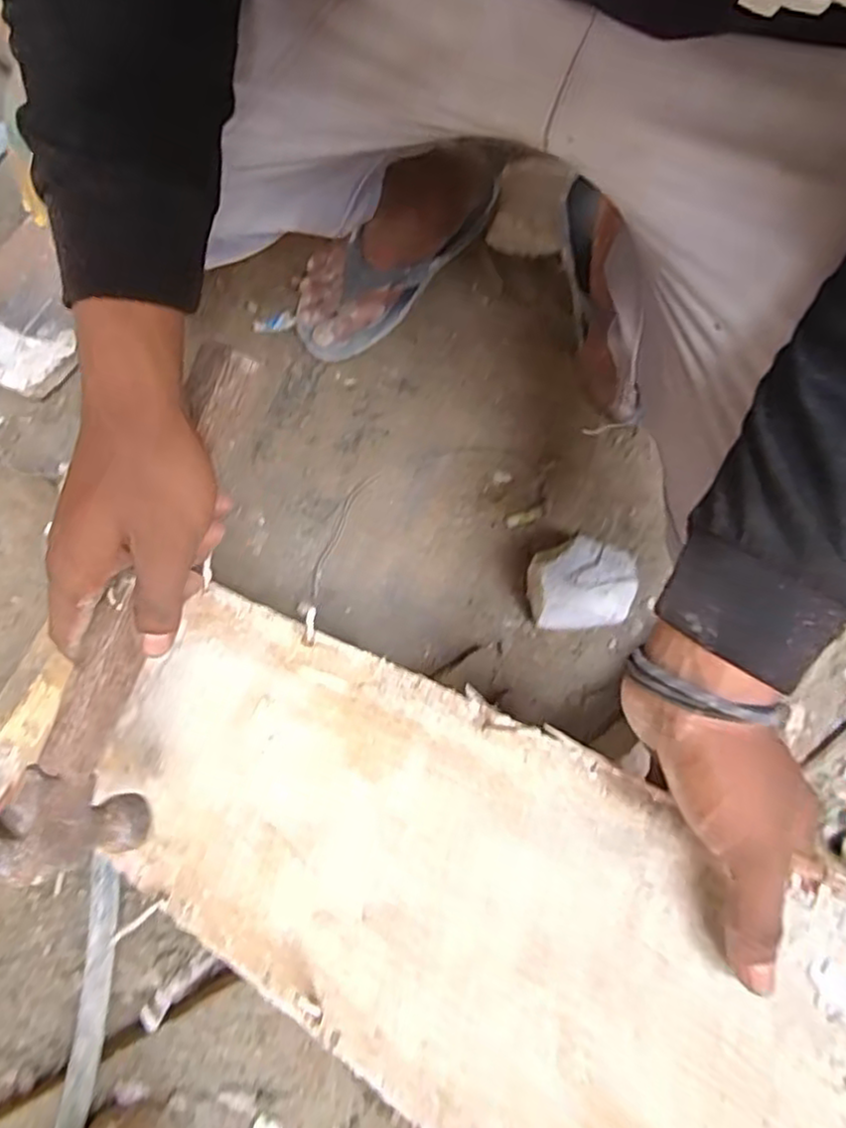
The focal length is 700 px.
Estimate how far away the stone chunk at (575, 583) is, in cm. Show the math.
Opposite edges: (525, 583), (639, 583)
Real span ≈ 10.7 cm
Span in pixels = 639 − 525 = 114 px
Distance = focal length × real span ÷ span in pixels = 700 × 10.7 ÷ 114 = 65.7 cm
